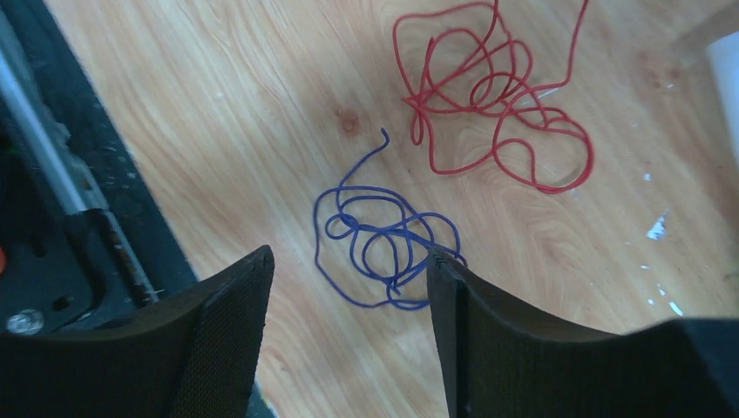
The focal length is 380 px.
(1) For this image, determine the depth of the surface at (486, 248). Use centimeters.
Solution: 20.0 centimeters.
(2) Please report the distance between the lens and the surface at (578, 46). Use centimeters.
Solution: 20.3 centimeters.
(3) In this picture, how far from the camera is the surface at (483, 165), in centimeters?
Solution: 20.2 centimeters.
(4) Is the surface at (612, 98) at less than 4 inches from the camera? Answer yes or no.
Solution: No.
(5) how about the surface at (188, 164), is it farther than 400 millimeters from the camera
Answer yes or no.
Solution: No.
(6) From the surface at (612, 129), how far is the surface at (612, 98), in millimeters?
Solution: 17 millimeters.
